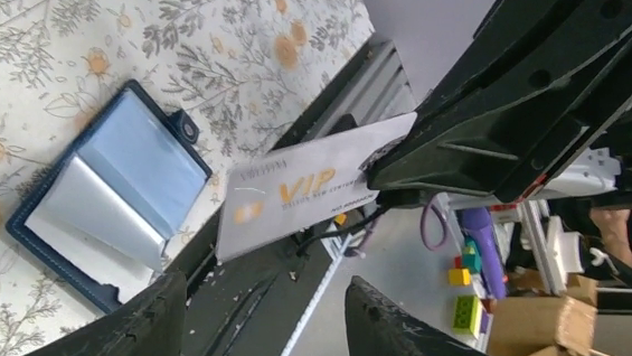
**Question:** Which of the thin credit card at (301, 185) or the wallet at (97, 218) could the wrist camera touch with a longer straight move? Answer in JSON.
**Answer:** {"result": "the wallet"}

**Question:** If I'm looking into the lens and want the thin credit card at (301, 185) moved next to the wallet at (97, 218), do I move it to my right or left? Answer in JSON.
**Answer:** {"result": "right"}

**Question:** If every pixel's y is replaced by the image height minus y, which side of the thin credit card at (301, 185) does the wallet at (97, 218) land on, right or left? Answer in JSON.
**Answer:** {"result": "left"}

